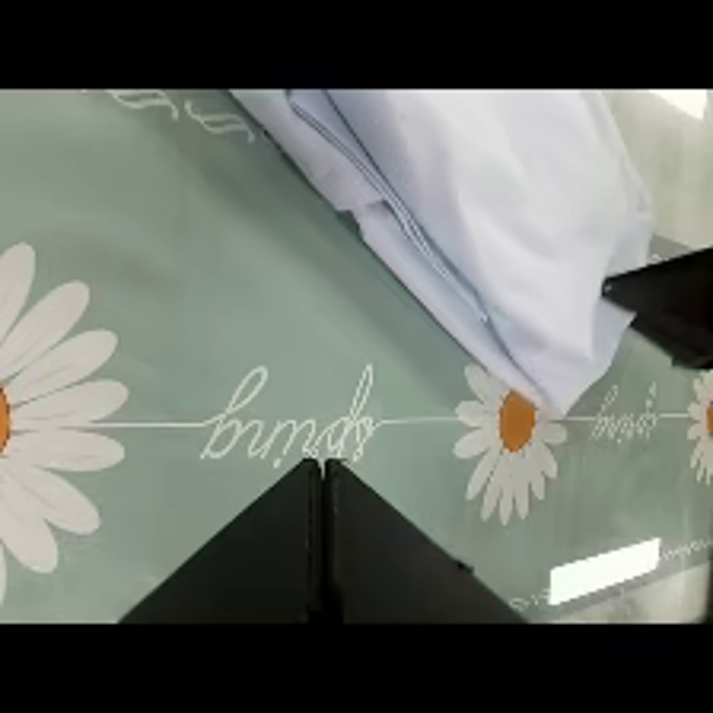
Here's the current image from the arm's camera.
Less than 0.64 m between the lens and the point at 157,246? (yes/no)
yes

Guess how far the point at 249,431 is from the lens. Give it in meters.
It's 0.313 m away.

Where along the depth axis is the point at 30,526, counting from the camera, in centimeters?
Depth: 25.2 cm.

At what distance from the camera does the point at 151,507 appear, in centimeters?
The depth is 28.4 cm.

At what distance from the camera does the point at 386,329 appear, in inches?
Looks like 14.4 in.

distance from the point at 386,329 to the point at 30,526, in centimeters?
They're about 18.4 cm apart.

